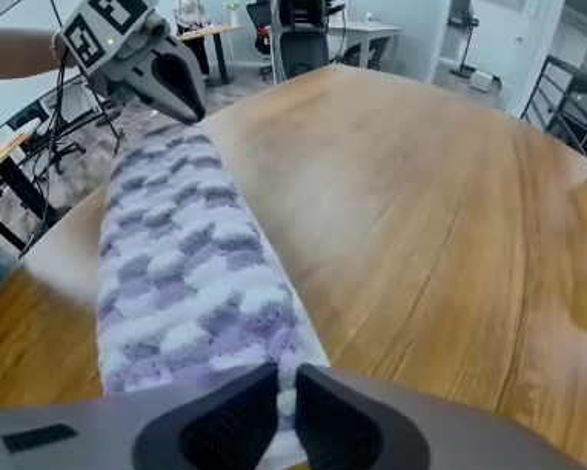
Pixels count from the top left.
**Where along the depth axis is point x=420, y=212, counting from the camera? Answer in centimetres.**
Around 22.2 centimetres.

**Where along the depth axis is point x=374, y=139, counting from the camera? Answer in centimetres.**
Around 31.8 centimetres.

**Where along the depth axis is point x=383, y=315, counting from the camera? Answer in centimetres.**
Around 16.0 centimetres.

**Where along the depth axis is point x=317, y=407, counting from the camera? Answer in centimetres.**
Around 7.8 centimetres.

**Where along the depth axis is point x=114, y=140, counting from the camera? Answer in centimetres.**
Around 219.9 centimetres.

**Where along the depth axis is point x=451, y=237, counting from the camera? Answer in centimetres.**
Around 20.0 centimetres.

